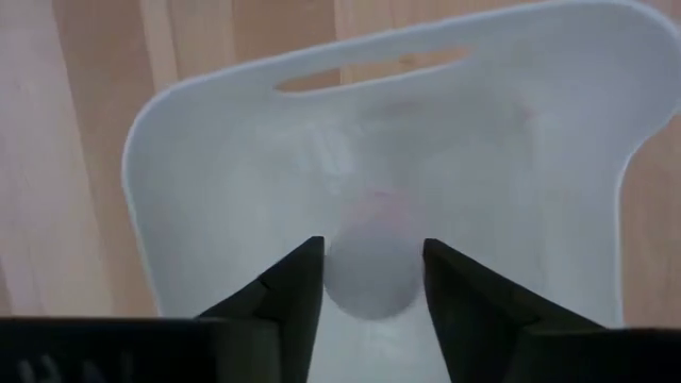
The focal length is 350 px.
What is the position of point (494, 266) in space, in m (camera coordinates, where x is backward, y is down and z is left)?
(-0.161, 0.034, -0.071)

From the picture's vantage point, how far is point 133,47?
0.18 m

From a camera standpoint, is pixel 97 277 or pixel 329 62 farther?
pixel 97 277

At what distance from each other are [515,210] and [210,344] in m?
0.15

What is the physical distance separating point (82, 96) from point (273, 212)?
12.3 centimetres

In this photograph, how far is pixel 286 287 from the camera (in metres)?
0.07

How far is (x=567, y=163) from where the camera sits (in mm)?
155

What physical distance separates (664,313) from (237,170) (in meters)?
0.21

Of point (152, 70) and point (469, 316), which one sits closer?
point (469, 316)

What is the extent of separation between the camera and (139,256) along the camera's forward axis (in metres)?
0.19

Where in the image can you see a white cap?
(370,279)

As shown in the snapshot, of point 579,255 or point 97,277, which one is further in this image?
point 97,277

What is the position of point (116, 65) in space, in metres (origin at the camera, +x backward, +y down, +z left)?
(-0.180, -0.068, 0.120)

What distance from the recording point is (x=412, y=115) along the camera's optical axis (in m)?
0.16

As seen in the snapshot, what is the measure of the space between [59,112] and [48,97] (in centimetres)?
1.0

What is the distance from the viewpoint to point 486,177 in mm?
157

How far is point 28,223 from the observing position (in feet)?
0.65

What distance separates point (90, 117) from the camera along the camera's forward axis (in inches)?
7.30
